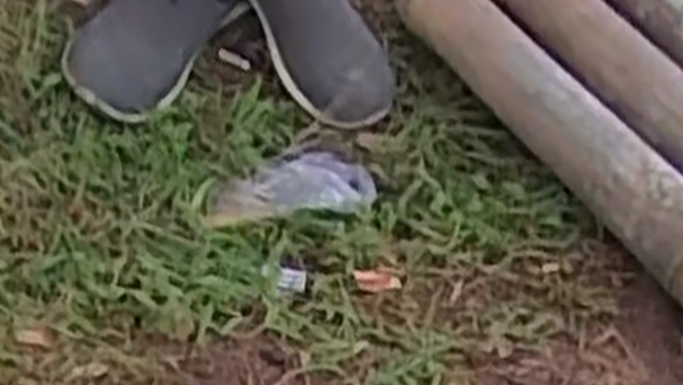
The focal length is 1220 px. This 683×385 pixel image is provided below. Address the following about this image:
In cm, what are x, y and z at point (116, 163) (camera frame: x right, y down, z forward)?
(-19.4, -2.5, 105.4)

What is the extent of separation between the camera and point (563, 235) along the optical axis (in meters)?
1.027

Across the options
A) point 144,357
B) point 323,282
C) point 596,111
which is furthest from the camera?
point 596,111

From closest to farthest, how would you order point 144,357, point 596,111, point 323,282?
point 144,357 < point 323,282 < point 596,111

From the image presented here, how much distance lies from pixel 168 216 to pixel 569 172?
1.130ft

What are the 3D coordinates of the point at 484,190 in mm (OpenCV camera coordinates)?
(125, -2, 1076)

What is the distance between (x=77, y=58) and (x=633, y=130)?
0.491m

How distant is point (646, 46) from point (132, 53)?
0.462 metres

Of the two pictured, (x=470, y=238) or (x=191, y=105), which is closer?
(x=470, y=238)

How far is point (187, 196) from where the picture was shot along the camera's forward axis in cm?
102.4

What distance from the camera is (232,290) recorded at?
36.89 inches

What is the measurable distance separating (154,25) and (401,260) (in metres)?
0.304

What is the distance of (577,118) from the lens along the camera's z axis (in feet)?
3.475

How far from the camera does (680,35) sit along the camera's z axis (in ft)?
3.855

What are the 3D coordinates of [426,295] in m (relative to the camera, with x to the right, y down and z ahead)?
(0.067, 0.081, 0.969)

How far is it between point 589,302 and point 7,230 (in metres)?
0.466

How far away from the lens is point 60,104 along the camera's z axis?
3.603 feet

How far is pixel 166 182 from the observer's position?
102.8 cm

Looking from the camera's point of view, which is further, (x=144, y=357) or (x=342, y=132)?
(x=342, y=132)

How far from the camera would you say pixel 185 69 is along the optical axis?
1114 millimetres

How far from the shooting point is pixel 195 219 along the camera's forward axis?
101.2 cm

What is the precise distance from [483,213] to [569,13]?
8.47 inches

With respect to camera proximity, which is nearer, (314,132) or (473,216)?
(473,216)
